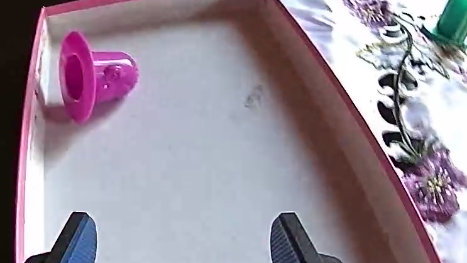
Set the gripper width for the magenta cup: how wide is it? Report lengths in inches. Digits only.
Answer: 1.8
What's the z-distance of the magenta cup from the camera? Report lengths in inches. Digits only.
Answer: 8.8
